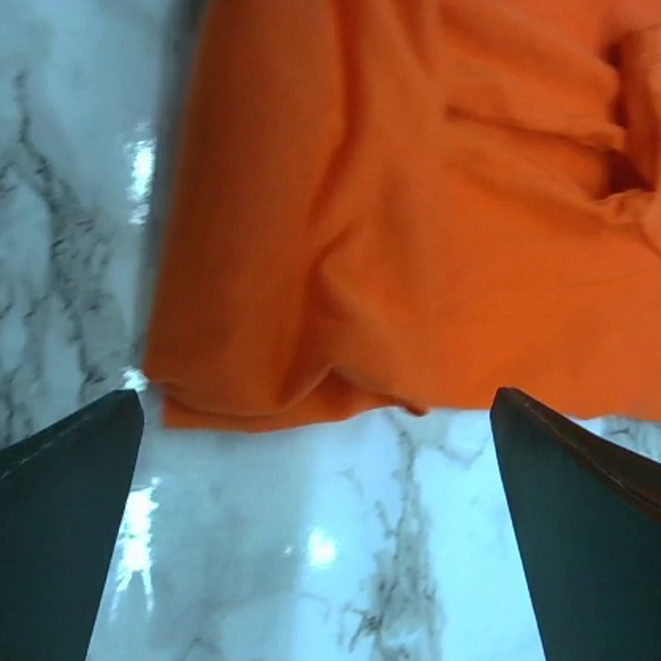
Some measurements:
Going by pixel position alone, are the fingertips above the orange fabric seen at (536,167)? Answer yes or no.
No.
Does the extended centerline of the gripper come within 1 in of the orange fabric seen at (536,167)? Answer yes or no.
No.
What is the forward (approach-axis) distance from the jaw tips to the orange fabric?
4.6 in in the pointing direction.
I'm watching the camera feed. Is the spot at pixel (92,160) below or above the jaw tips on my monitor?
The spot at pixel (92,160) appears above the jaw tips in the shot.
